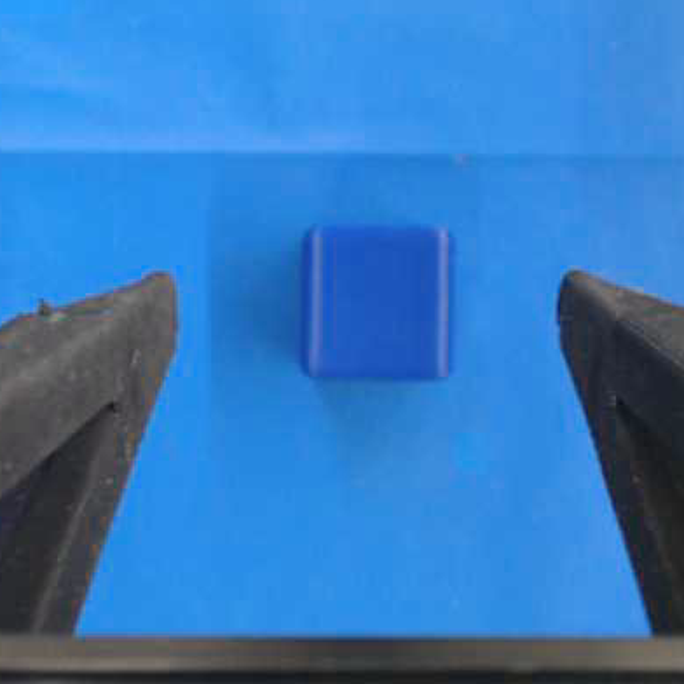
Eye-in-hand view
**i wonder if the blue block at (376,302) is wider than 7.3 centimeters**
no

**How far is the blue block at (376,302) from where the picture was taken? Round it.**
Looks like 30 centimeters.

